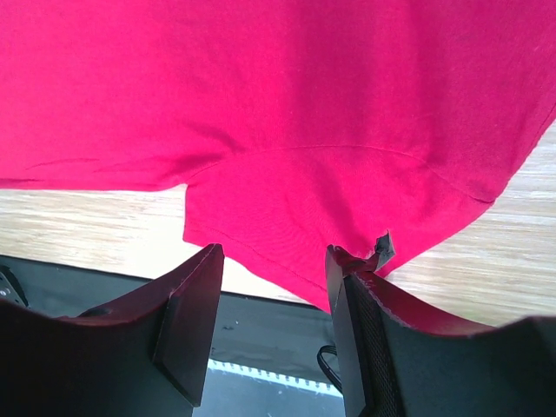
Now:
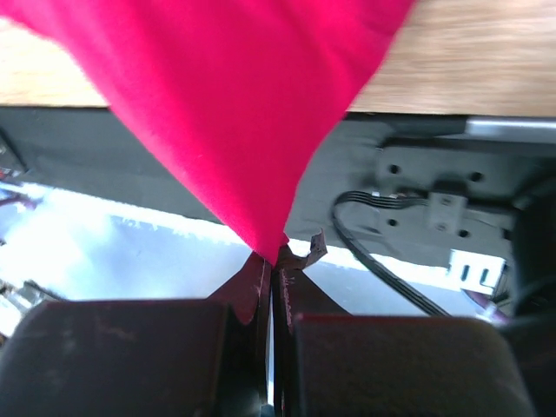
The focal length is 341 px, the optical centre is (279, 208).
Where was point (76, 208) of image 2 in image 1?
hidden
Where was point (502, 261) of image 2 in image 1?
hidden
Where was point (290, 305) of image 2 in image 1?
on the gripper
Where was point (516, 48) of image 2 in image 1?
[424, 289]
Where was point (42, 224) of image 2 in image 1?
hidden
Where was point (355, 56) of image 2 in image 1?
hidden
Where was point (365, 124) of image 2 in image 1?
hidden
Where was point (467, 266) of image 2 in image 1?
hidden
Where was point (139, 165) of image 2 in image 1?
hidden
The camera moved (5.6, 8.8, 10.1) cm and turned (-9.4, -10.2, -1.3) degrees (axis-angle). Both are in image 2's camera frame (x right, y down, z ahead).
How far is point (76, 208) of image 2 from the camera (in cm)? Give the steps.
In image 1: hidden, so can't triangulate
Estimated depth ≈ 41.2 cm
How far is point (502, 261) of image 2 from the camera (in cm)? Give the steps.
In image 1: hidden, so can't triangulate
Estimated depth ≈ 20.7 cm
